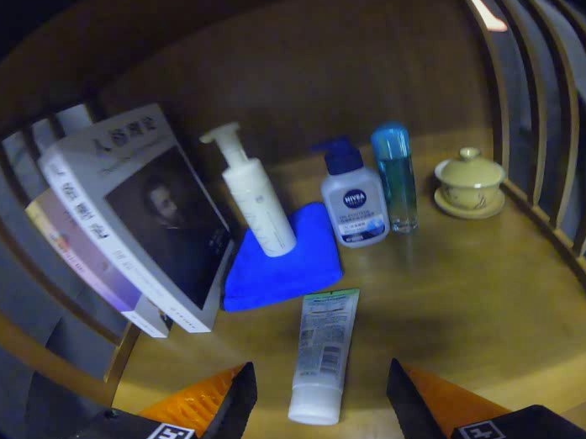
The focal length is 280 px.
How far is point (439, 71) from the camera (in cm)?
22.2
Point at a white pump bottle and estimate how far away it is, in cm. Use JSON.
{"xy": [245, 174], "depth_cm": 24.4}
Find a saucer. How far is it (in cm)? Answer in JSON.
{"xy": [447, 208], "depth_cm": 29.1}
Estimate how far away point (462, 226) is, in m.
0.286
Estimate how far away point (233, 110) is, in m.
0.272
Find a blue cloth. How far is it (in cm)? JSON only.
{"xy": [268, 281], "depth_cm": 27.7}
